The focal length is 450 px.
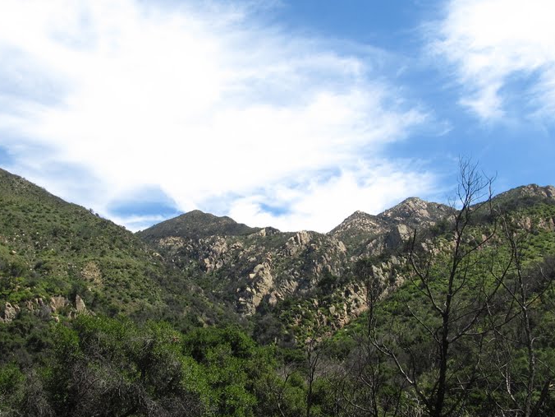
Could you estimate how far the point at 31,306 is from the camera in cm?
3880

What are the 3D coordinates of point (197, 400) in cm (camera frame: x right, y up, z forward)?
(-212, -506, 1141)

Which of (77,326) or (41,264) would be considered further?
(41,264)

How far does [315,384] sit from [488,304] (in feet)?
54.8

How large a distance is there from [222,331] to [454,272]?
17904 millimetres

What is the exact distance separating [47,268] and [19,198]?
60.2ft

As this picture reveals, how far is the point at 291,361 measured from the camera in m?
30.6

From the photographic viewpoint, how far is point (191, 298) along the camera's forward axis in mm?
66285

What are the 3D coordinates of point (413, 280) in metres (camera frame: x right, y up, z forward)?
(1.05, -0.57, 3.62)

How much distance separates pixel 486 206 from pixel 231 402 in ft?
34.4

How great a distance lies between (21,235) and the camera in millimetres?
53011

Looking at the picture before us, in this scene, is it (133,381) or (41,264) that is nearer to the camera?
(133,381)

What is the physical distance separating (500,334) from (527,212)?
5491 cm

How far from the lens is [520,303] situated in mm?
2959

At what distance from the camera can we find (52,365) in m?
10.9

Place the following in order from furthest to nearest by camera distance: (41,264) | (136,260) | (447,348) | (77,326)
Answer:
(136,260) > (41,264) > (77,326) > (447,348)

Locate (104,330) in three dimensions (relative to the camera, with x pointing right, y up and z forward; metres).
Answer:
(-4.65, -3.27, 11.58)

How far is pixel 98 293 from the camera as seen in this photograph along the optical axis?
1869 inches

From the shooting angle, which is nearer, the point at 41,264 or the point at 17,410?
the point at 17,410

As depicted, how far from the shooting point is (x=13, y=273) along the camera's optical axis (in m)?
44.0

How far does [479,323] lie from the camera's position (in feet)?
13.4

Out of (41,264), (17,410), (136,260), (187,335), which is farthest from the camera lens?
(136,260)

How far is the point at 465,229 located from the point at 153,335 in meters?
10.5
